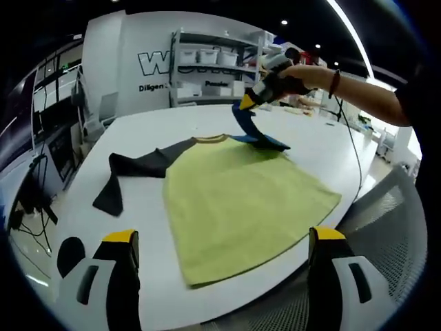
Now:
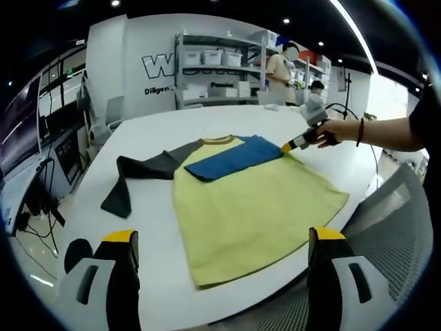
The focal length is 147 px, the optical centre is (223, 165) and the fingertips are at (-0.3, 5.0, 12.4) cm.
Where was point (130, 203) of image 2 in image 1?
[122, 201]
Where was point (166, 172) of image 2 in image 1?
[158, 170]
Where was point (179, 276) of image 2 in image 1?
[171, 275]
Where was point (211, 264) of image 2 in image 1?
[203, 263]
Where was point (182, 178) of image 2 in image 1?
[174, 177]
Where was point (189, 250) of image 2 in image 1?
[181, 249]
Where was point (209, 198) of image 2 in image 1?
[201, 197]
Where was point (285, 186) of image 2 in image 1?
[277, 186]
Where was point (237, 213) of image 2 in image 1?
[229, 212]
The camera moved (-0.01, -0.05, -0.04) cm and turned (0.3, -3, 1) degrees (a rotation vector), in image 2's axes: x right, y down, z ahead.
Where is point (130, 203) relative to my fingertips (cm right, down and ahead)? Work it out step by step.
Match in image 1: (122, 201)
Lens distortion: too large to triangulate
Depth by eye ≈ 24.8 cm
Right of the camera ≈ -19.1 cm
Down from the camera ≈ 7.7 cm
From the fingertips = (right, down, depth) - fingertips = (-19.1, 7.7, 24.8) - (-0.3, 5.0, 12.4) = (-18.8, 2.7, 12.4) cm
Is that point where the fingertips would close? no
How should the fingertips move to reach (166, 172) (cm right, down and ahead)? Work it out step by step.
Match in image 1: (158, 170)
Lens distortion: small
Without the rotation = (158, 170) rotated by (-0.3, 3, -1) degrees = (167, 172)
Shift in x = 167 - 166 = 1 px, too small to triangulate
Depth by eye ≈ 33.3 cm
Right of the camera ≈ -13.8 cm
Down from the camera ≈ 1.6 cm
From the fingertips = (right, down, depth) - fingertips = (-13.8, 1.6, 33.3) - (-0.3, 5.0, 12.4) = (-13.5, -3.4, 20.9) cm
Is that point where the fingertips would close? no
